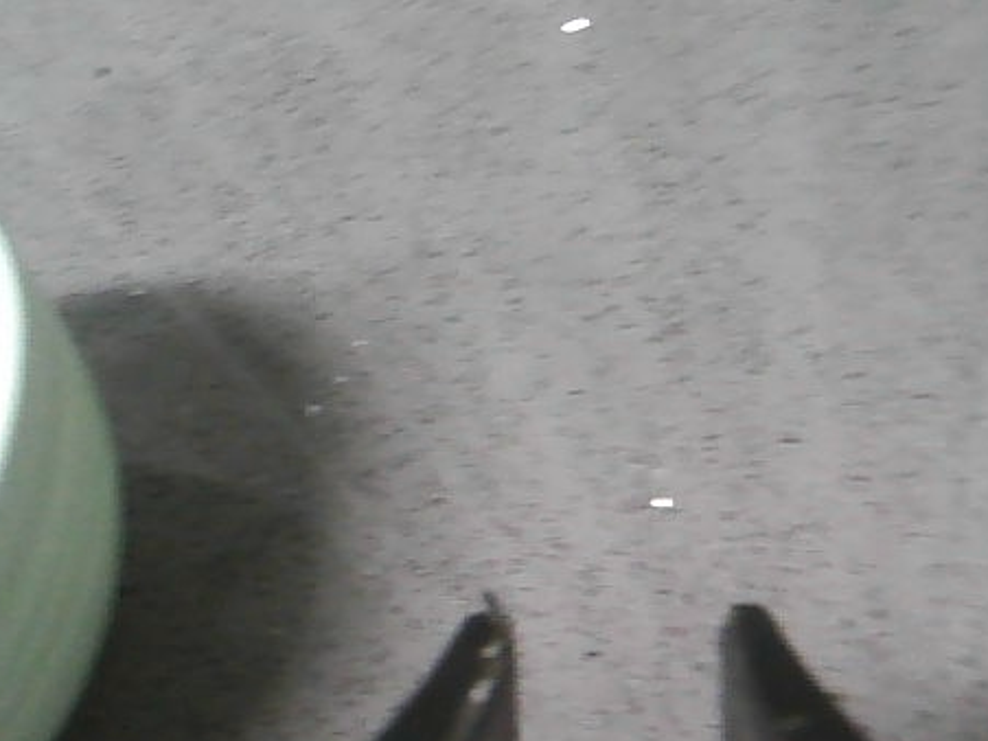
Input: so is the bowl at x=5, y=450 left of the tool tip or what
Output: Yes
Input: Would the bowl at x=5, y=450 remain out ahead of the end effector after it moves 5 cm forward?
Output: Yes
